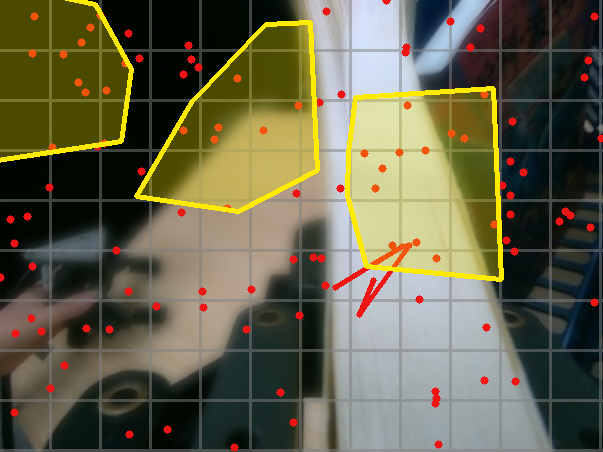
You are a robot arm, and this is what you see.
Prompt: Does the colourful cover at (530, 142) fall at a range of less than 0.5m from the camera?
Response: Yes.

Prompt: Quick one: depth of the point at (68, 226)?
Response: 1.467m.

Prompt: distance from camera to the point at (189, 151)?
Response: 1.776m.

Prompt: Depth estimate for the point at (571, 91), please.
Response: 0.306m.

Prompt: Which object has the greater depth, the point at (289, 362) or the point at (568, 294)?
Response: The point at (568, 294).

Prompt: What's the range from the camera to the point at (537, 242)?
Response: 0.327m.

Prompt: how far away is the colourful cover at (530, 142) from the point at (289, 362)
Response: 0.278m.

